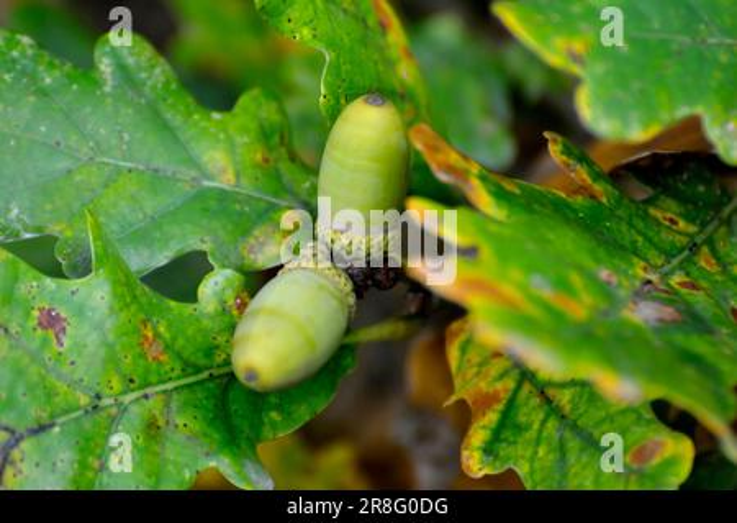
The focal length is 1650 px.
Between the stem located at [385, 330] and the green oak leaf located at [559, 428], what's the distance in cm?
Close to 3.9 cm.

What's the distance between point [362, 53] and point [724, 231] in cm?
It comes to 7.0 cm.

Along the viewing direction, how far away is the green oak leaf located at [559, 428] in cm?
Maybe 27.2 cm.

How far off is the stem located at [385, 330] from whoever took this picture in cm?
Somewhere near 29.3 cm.

Report the depth value at point [362, 53]. Use cm.
Around 28.5 cm.

